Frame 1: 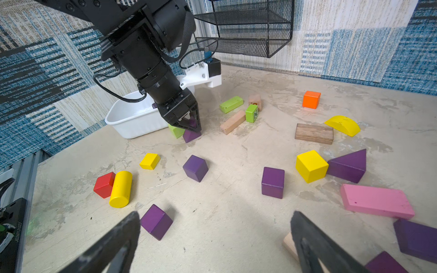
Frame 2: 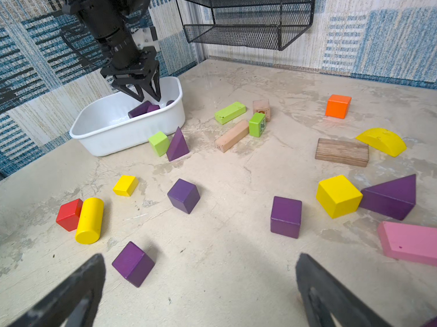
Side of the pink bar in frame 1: right.
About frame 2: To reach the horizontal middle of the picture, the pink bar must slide left.
